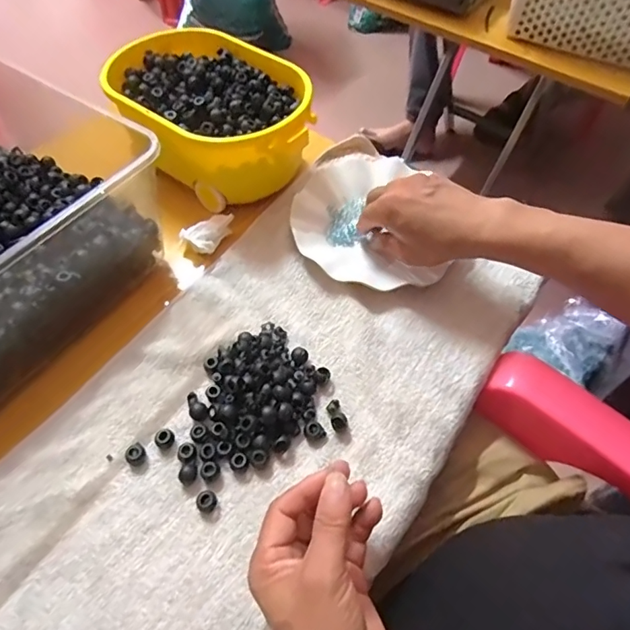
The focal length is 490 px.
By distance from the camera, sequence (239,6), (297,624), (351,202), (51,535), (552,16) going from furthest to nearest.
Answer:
(239,6), (552,16), (351,202), (51,535), (297,624)

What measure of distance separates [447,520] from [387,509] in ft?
0.27

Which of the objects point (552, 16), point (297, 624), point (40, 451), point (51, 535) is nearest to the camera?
point (297, 624)

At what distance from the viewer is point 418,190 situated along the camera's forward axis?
43.9 centimetres

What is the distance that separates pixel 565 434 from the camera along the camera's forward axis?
0.43 meters

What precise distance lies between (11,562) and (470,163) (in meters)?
1.35

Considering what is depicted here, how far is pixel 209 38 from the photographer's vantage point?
1.896 ft

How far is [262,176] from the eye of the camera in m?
0.51

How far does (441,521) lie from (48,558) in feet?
1.02

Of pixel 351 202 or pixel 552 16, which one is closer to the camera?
pixel 351 202

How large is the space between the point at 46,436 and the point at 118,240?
17.7cm

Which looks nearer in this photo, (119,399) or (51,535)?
(51,535)

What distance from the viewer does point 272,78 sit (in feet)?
1.82

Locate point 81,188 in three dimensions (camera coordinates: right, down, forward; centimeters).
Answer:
(-22.6, -12.2, 47.0)

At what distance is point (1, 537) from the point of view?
0.36 m

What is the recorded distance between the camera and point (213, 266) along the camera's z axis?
1.677ft

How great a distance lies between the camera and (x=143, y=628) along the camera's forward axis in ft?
1.08

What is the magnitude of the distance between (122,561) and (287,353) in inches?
8.15

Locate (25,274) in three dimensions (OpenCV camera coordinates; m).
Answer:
(-0.251, -0.035, 0.420)

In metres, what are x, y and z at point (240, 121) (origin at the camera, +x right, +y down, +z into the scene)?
(-0.078, -0.202, 0.506)

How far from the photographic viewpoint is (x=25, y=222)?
0.48 m

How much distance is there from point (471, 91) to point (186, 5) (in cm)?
99.7

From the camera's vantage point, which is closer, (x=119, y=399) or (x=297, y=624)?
(x=297, y=624)
